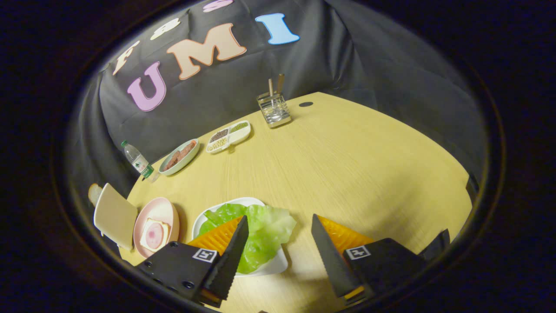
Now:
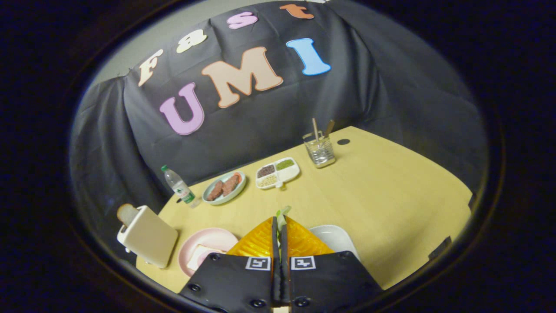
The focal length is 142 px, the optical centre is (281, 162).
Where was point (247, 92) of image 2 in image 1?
[208, 62]
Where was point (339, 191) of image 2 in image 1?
[288, 150]
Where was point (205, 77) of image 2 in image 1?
[169, 55]
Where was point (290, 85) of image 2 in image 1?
[254, 54]
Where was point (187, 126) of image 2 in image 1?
[151, 102]
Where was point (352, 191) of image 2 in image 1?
[303, 149]
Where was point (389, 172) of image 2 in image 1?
[353, 131]
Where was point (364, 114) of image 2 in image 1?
[334, 81]
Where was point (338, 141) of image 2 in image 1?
[299, 104]
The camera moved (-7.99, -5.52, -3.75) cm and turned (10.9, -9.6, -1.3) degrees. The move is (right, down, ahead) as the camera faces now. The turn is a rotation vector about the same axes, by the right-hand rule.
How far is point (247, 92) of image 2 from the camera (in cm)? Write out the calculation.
Match in image 1: (208, 62)
Lens distortion: too large to triangulate
Estimated depth ≈ 65.2 cm
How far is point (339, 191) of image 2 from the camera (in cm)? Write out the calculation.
Match in image 1: (288, 150)
Lens distortion: too large to triangulate
Estimated depth ≈ 33.5 cm
